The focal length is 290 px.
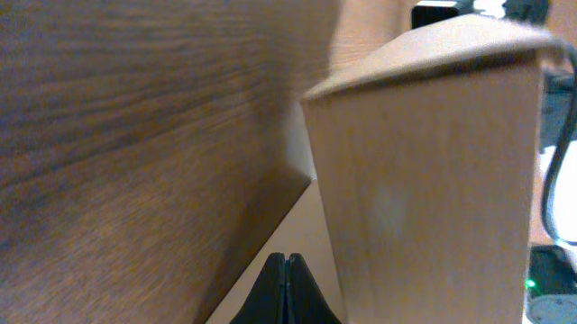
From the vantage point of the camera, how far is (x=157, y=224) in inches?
5.02

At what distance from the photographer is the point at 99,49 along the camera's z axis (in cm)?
9.6

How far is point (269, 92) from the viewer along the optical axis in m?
0.20

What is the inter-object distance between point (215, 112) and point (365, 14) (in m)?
0.35

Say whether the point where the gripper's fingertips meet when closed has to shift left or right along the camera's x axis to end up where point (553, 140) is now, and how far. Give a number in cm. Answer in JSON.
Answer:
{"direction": "right", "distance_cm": 27.0}

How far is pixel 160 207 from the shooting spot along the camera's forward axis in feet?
0.42

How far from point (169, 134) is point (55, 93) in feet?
0.15

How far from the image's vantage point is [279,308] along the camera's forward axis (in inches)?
2.54

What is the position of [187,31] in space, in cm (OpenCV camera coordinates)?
(-4.5, -5.8, 12.8)

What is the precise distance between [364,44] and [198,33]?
353 millimetres

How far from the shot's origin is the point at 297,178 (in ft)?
0.87

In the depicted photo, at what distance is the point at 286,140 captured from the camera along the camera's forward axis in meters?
0.23

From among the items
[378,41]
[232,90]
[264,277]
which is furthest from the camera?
[378,41]

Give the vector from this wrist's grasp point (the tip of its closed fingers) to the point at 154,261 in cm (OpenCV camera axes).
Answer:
(-5.9, 1.0, 3.3)

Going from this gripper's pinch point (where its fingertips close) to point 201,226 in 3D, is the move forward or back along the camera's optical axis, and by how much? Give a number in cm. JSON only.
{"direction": "forward", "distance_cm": 5.9}

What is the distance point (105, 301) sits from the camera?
4.32 inches

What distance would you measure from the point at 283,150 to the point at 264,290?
16.8 centimetres

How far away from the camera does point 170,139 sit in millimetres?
128

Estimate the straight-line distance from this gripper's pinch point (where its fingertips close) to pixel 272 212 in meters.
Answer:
0.13

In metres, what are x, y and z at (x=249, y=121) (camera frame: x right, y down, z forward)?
(-0.025, -0.026, 0.182)

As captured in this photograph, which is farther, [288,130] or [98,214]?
[288,130]

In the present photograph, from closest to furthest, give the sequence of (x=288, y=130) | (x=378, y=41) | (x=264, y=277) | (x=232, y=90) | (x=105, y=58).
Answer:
(x=264, y=277), (x=105, y=58), (x=232, y=90), (x=288, y=130), (x=378, y=41)

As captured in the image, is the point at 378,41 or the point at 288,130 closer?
the point at 288,130

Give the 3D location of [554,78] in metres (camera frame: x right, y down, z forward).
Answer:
(0.250, -0.080, 0.274)

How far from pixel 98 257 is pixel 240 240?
9.4 centimetres

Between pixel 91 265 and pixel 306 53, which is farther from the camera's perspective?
pixel 306 53
